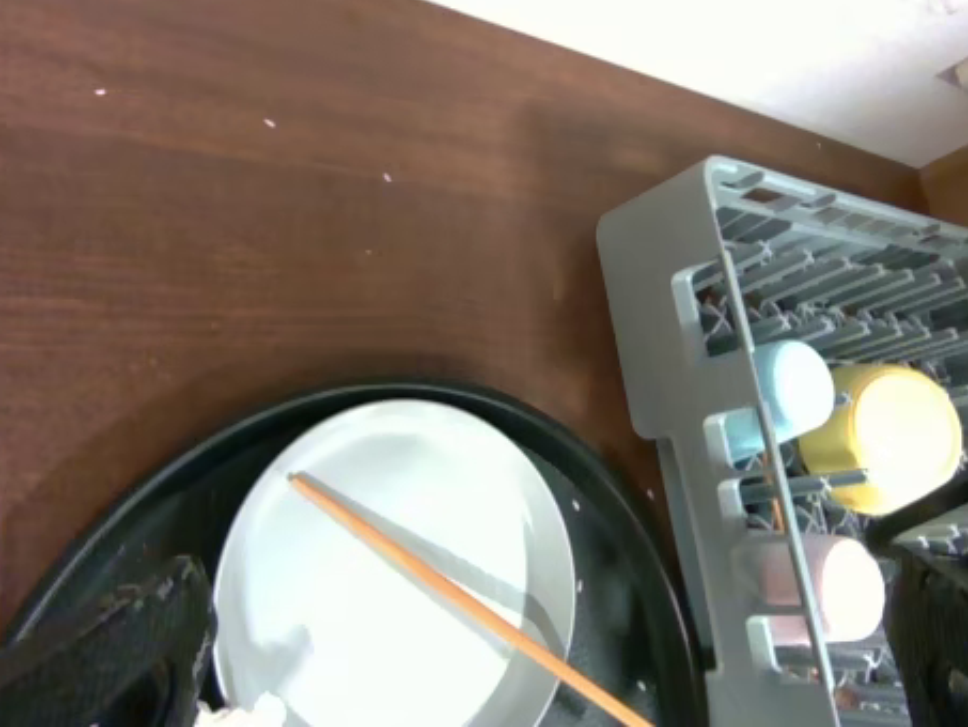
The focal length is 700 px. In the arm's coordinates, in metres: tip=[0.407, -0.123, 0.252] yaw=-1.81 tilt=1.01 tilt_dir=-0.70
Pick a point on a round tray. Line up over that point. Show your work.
Round tray: at (631, 651)
Going straight down, the gripper lands at: (192, 616)
Gap right in the picture ≈ 0.248 m
Gap up in the picture ≈ -0.013 m
Picture right, in the arm's axes = (cos(yaw), sin(yaw)) = (cos(-1.81), sin(-1.81)) = (-0.237, -0.972)
Picture up, in the arm's axes = (-sin(yaw), cos(yaw)) = (0.972, -0.237)
Move = gap right × picture right + gap up × picture up = 0.248 × (-0.237, -0.972) + (-0.013) × (0.972, -0.237) = (-0.071, -0.238) m
New position = tip + move = (0.407, -0.123) + (-0.071, -0.238) = (0.336, -0.361) m
Distance to move = √((-0.071)² + (-0.238)²) = 0.248 m
Lined up before moving (within 0.02 m)? 0.248 ≥ 0.02, so no
